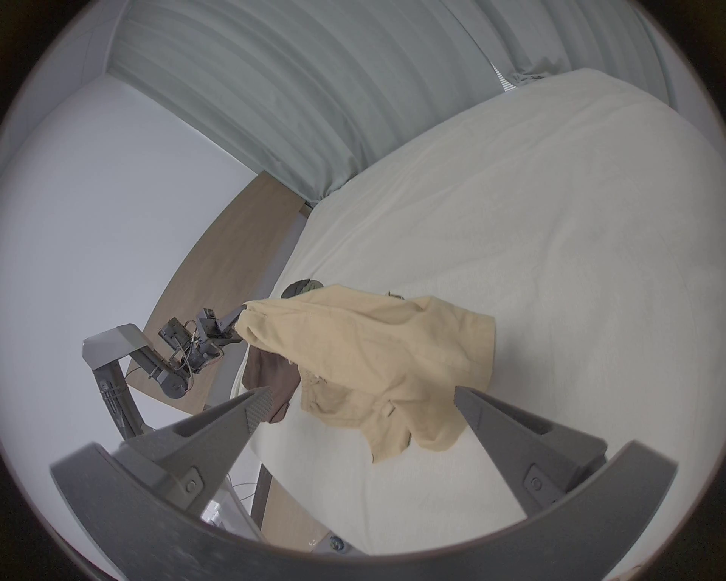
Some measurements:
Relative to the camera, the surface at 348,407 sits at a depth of 32 centimetres.
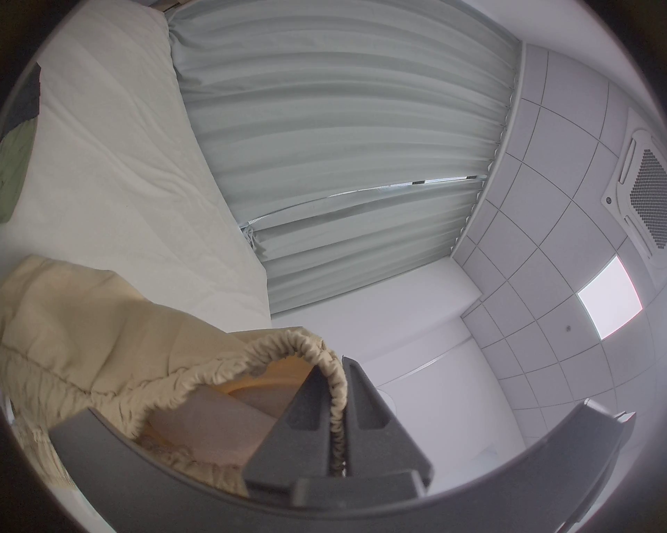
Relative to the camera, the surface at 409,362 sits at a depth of 231 centimetres.
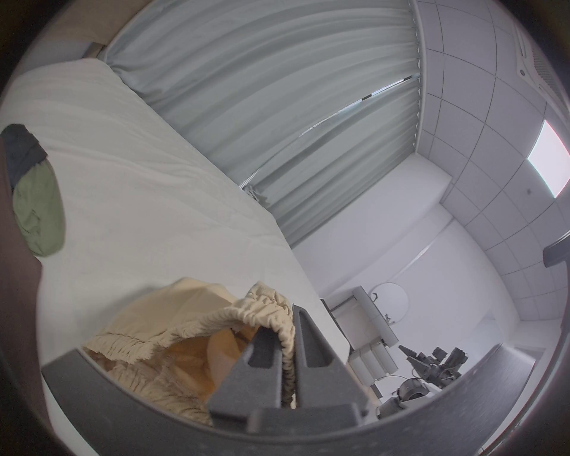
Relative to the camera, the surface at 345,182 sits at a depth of 181 centimetres.
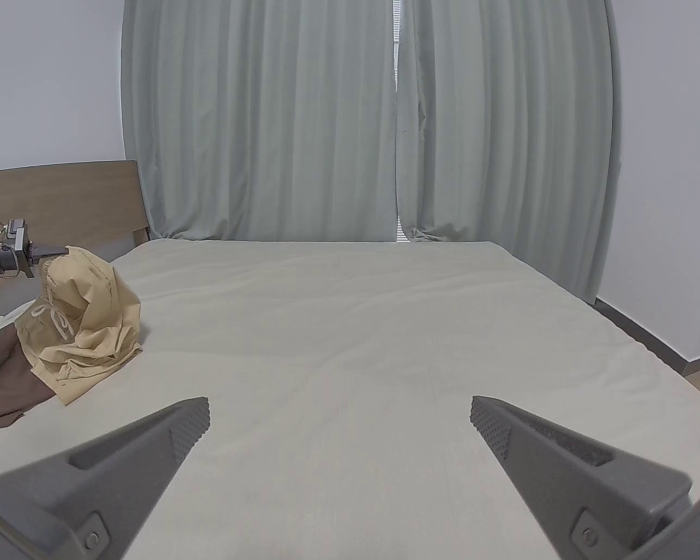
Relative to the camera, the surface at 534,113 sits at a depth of 116 centimetres.
